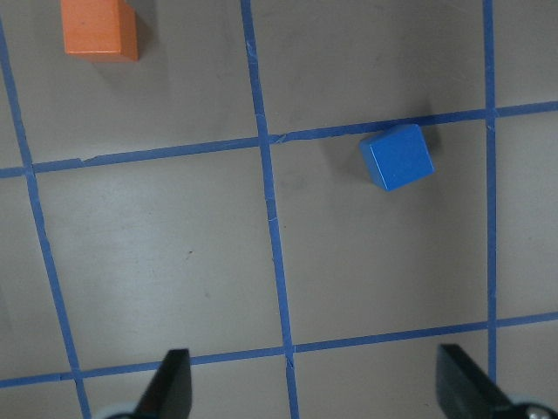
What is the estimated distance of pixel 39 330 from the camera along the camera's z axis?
1.494ft

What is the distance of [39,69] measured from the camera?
401mm

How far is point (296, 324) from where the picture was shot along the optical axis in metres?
0.46

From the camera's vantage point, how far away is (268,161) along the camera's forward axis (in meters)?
0.42

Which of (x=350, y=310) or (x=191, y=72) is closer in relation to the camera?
(x=191, y=72)

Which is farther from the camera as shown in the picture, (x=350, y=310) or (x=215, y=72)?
(x=350, y=310)

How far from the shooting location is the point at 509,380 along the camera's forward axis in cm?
48.4

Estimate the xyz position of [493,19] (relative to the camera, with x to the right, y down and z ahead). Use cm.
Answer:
(21.3, -19.0, 40.3)

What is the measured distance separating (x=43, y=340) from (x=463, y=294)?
0.48m

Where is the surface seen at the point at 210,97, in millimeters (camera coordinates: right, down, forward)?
(-71, -114, 411)

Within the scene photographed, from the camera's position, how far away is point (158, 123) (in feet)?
1.36

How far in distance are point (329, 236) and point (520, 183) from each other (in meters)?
0.21

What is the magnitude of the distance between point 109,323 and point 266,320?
6.95 inches

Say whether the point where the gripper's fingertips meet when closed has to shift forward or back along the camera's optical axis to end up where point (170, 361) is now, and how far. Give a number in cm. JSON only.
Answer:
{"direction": "back", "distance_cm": 2.6}

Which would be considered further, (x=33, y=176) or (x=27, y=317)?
(x=27, y=317)

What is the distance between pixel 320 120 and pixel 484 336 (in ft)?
1.03

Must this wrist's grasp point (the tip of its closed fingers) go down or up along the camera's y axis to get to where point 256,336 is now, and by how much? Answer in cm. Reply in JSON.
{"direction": "down", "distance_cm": 8.8}

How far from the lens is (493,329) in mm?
471

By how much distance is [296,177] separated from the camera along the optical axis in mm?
429

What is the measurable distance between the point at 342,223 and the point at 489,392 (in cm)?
33.1

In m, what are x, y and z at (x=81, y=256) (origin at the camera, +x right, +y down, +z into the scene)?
(-0.216, 0.051, 0.440)

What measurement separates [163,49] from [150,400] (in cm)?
36.6

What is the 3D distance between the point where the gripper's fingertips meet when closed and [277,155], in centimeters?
28.8

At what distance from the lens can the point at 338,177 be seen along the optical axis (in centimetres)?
43.0

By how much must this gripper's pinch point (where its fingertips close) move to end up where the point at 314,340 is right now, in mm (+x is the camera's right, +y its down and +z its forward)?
(27, 92, 307)
